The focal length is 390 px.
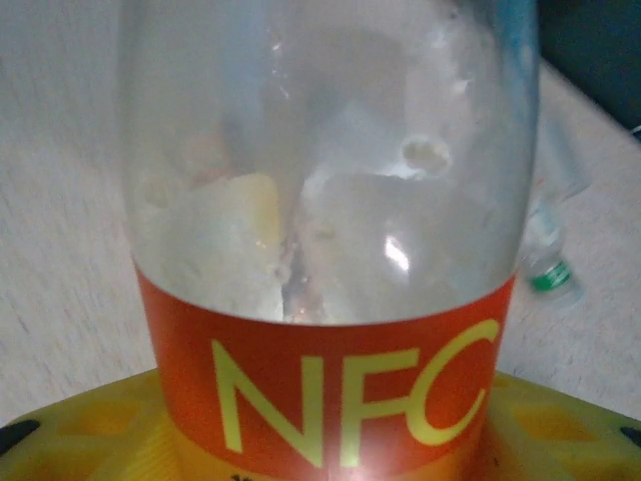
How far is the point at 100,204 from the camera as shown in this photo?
0.254 meters

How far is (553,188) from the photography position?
1.253 ft

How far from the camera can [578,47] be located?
474 millimetres

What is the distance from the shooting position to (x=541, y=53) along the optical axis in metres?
0.495

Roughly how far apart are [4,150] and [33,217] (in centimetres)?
4.5

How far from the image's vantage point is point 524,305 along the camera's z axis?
15.91 inches

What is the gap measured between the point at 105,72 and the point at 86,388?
209mm

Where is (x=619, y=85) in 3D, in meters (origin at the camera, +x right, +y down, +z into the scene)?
(0.390, -0.201, 0.504)

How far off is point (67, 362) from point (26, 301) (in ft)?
0.143

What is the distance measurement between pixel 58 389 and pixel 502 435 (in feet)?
0.837

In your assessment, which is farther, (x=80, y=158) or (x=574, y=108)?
(x=574, y=108)

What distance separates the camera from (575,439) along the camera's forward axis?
0.062 metres

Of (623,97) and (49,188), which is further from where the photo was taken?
(623,97)

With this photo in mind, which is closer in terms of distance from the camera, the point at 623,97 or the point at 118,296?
the point at 118,296

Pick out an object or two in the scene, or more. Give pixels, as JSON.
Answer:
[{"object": "orange-label bottle", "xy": [331, 302]}]

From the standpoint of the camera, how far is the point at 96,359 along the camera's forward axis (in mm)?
238

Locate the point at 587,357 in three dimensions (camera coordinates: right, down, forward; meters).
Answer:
(0.300, 0.132, 0.433)

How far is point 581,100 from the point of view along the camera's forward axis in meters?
0.514
